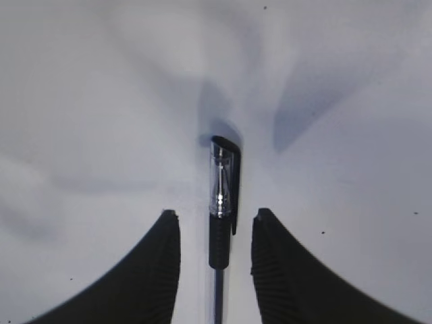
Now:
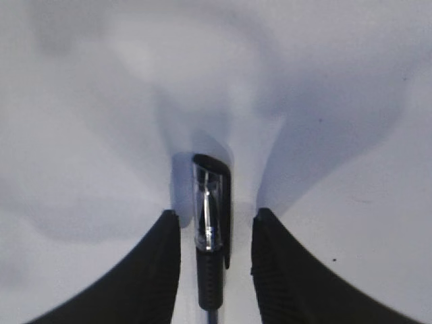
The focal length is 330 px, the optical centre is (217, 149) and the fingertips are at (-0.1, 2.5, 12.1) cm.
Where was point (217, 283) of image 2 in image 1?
[225, 244]
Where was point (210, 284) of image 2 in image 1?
[220, 245]
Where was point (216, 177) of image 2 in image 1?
[229, 154]
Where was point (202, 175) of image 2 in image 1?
[218, 152]
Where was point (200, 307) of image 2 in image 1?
[210, 265]
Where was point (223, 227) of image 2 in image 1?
[232, 197]
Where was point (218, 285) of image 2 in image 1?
[226, 246]
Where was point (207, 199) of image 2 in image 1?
[221, 171]
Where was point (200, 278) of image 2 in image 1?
[211, 239]
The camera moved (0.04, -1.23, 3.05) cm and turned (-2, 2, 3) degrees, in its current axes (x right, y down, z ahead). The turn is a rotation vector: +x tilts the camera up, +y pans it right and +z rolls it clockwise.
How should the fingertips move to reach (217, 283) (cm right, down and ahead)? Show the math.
Same point in image 1: (225, 244)
Lens distortion: small
Corrected for the turn = (225, 244) rotated by (2, -2, -3) degrees = (218, 231)
Disparity in y = 231 - 283 = -52 px
Pixels from centre = 231 - 149 = 82 px
Depth = (focal length × move down - pixels from centre × move ahead) / disparity = (330 × (-1.23) - 82 × 3.05) / (-52) = (-405.9 - 250.1) / (-52) = -656 / (-52) = 12.6 cm
Right of the camera = (x - centre x) × depth / focal length = (217 - 217) × 12.6 / 330 = 0.0 cm
Down from the camera = (y - centre y) × depth / focal length = (283 - 149) × 12.6 / 330 = 5.1 cm
Offset = (right, down, depth) - fingertips = (0.0, 5.1, 12.6) - (-0.1, 2.5, 12.1) = (0.1, 2.6, 0.5) cm
Between the fingers? no
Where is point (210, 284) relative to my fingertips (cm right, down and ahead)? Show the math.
Same point in image 1: (220, 245)
Lens distortion: small
Corrected for the turn = (220, 245) rotated by (2, -2, -3) degrees = (213, 233)
Disparity in y = 233 - 284 = -51 px
Pixels from centre = 233 - 149 = 84 px
Depth = (focal length × move down - pixels from centre × move ahead) / disparity = (330 × (-1.23) - 84 × 3.05) / (-51) = (-405.9 - 256.2) / (-51) = -662.1 / (-51) = 13.0 cm
Right of the camera = (x - centre x) × depth / focal length = (210 - 217) × 13.0 / 330 = -0.3 cm
Down from the camera = (y - centre y) × depth / focal length = (284 - 149) × 13.0 / 330 = 5.3 cm
Offset = (right, down, depth) - fingertips = (-0.3, 5.3, 13.0) - (-0.1, 2.5, 12.1) = (-0.2, 2.8, 0.9) cm
Between the fingers? no
